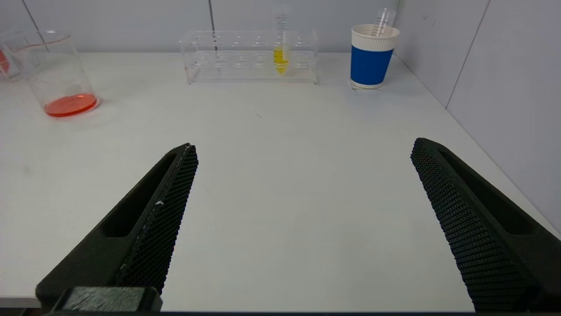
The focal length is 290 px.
Which object lies further away from the lens, the spot at pixel (418, 63) or the spot at pixel (58, 130)? Answer in JSON.
Answer:
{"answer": "spot at pixel (418, 63)"}
How far does the spot at pixel (376, 145) lie from the point of view of this shot in inches? Answer in JSON.
Answer:
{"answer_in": 14.6}
Is the spot at pixel (427, 68) less than 10in out from the lens? Answer in JSON.
Answer:
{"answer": false}
The spot at pixel (177, 297) vs the spot at pixel (295, 102), which is nearer the lens? Answer in JSON.
Answer:
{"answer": "spot at pixel (177, 297)"}
Could you estimate how far the spot at pixel (448, 93) is from the camera in inches? Answer in JSON.
Answer:
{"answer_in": 17.4}
